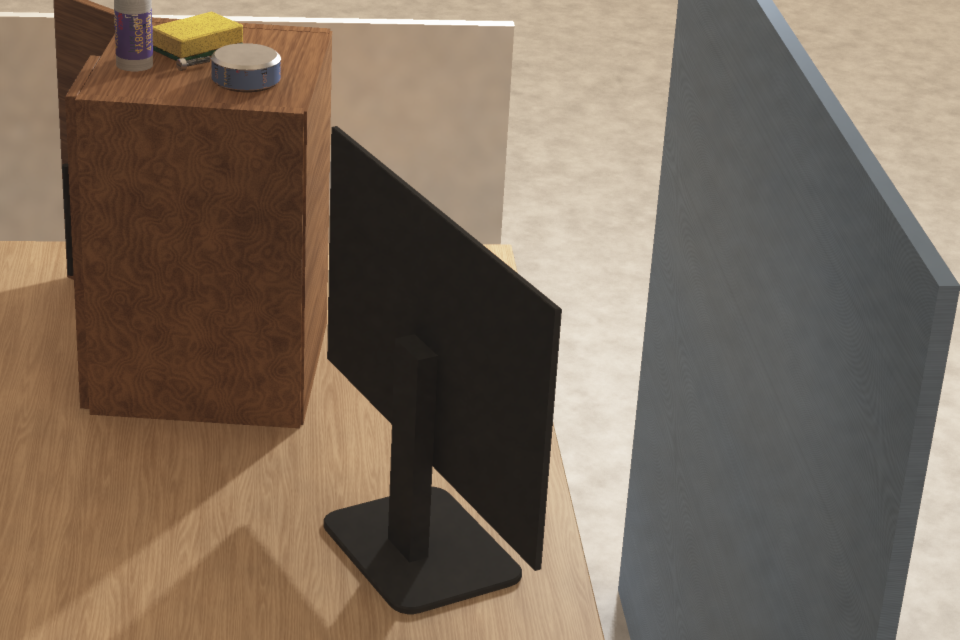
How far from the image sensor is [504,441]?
83.80 inches

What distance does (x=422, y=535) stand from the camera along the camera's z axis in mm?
2333

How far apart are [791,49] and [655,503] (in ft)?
3.292

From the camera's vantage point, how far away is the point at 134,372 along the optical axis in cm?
258.3

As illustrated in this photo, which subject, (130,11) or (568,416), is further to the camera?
(568,416)

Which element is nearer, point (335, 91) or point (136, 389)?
point (136, 389)

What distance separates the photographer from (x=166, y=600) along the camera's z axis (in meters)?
2.268

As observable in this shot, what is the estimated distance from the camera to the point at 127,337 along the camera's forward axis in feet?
8.398

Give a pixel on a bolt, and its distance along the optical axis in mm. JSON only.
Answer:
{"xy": [185, 64], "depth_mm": 2504}

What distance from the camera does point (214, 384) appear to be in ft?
8.487

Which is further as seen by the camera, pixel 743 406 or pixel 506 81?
pixel 506 81

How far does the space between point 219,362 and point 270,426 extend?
0.112 meters

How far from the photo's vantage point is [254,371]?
8.450 feet

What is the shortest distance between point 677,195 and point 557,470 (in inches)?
23.62

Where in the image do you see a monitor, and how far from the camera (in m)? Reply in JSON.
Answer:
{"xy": [438, 389], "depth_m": 2.245}

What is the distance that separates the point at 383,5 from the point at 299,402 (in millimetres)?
3668

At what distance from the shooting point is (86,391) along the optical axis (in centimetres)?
261.1

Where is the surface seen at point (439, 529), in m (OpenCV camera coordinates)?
(-0.048, 0.251, 2.405)

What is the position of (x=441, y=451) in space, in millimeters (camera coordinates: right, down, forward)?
(-43, 149, 2269)
